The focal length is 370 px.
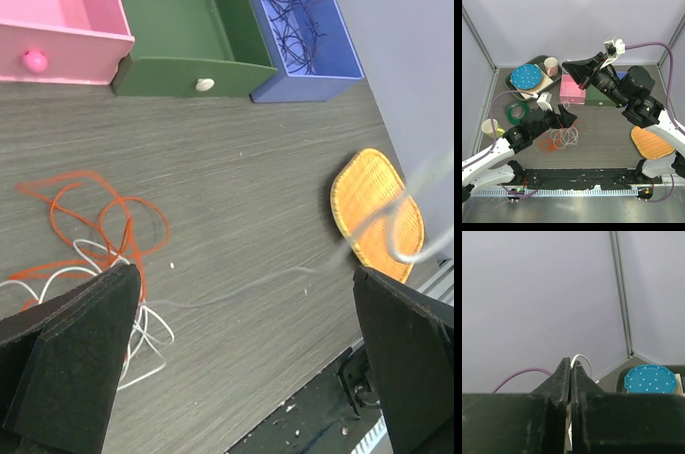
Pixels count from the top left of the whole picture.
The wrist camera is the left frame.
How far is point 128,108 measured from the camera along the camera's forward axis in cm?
39.7

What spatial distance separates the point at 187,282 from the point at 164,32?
295 millimetres

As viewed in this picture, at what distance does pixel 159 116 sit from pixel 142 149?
0.05 meters

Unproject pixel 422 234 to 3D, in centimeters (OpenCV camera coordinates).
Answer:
(33.9, 1.2, 61.8)

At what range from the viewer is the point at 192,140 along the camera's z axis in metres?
0.43

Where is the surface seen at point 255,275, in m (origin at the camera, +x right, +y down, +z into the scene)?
(0.034, 0.057, 0.434)

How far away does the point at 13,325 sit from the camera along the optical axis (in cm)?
9.0

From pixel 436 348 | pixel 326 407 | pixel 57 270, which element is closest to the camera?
pixel 436 348

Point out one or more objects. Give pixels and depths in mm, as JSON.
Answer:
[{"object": "green open box", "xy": [177, 38], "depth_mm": 453}, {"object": "blue open box", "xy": [300, 85], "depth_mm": 484}, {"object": "pink open box", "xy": [75, 56], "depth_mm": 331}]

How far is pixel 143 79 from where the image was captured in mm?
375

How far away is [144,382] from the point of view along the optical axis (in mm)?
337

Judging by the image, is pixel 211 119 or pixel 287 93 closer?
pixel 211 119

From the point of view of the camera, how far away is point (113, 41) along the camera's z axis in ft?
1.06

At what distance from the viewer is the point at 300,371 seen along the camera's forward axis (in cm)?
43.4

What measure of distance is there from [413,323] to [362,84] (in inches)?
26.96

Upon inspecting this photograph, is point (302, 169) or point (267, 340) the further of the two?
point (302, 169)

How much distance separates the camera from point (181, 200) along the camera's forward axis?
40.5 centimetres

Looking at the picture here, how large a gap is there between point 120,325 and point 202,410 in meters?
0.27
